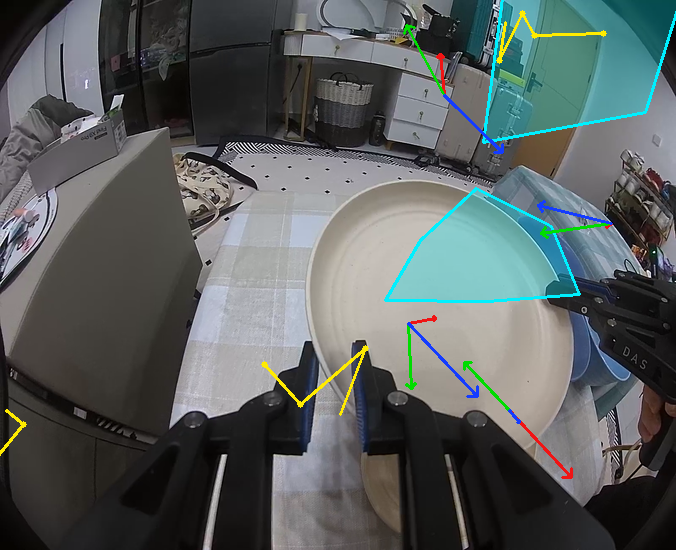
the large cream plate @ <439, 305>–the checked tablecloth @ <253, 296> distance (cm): 21.5
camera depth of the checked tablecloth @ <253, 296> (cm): 29.7
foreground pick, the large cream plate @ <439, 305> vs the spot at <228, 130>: large cream plate @ <439, 305>
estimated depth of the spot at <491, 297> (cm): 16.8
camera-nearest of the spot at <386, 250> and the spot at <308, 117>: spot at <386, 250>
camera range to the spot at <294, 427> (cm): 6.9
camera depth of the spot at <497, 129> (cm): 129.9
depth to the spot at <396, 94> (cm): 122.8
